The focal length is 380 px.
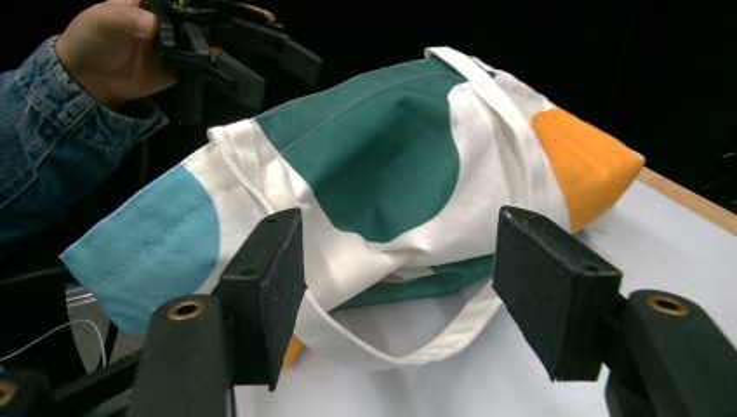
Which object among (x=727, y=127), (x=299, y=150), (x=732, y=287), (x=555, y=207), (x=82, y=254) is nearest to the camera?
(x=82, y=254)

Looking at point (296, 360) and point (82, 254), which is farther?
point (296, 360)

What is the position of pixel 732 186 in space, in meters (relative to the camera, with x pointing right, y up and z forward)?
(1.334, 0.084, 1.368)

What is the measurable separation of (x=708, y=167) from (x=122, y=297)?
1.76 metres

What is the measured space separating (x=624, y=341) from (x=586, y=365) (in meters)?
0.01

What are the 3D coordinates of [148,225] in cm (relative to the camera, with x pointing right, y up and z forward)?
(-10.7, -0.7, 18.4)

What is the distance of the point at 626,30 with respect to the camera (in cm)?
122.3

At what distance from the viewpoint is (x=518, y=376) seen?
0.27 metres

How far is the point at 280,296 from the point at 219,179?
13.2 centimetres

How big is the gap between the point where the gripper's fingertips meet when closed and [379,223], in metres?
0.14

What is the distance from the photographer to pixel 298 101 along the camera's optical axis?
22.6 cm

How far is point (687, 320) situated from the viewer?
0.199 feet

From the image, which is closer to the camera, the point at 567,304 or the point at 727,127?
the point at 567,304

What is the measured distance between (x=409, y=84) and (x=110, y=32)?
241 mm

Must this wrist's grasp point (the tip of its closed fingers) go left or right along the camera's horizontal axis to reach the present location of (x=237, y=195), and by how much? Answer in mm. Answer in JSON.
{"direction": "left", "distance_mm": 76}

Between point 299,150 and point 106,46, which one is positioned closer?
point 299,150

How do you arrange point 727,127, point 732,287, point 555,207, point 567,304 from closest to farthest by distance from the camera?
point 567,304 → point 555,207 → point 732,287 → point 727,127

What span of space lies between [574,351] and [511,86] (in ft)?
0.88

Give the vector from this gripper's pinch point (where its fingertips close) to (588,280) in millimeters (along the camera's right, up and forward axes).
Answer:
(31, -5, -45)

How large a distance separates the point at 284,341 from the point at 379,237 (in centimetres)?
17.0

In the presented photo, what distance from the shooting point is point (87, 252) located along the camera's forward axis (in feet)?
0.58

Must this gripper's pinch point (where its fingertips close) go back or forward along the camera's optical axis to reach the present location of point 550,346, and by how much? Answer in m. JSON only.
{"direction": "back", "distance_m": 0.037}

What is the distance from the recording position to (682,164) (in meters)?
1.36

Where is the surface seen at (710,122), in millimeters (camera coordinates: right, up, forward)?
(1152, 293, 1258)

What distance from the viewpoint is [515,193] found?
249 mm

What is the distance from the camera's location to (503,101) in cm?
25.6

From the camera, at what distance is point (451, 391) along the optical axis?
0.26 m
